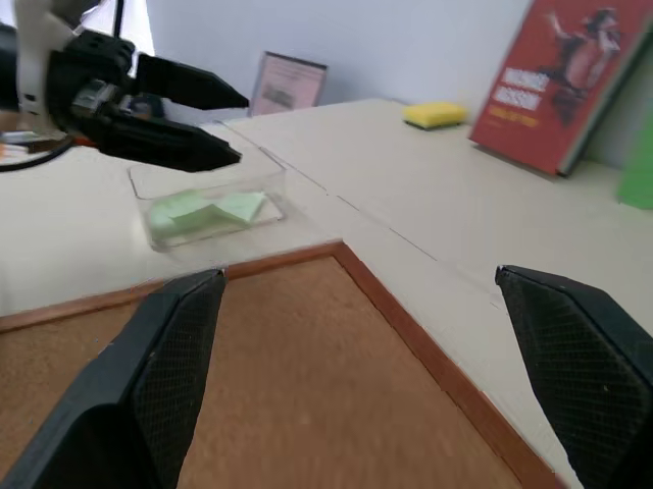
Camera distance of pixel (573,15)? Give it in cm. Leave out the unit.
51.9

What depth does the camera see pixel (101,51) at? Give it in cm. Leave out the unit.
21.1

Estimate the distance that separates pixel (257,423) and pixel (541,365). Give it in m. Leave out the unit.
0.162

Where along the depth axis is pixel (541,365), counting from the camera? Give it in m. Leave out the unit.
0.083

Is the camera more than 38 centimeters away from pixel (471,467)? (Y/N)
N.

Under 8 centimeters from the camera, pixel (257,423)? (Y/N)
N.

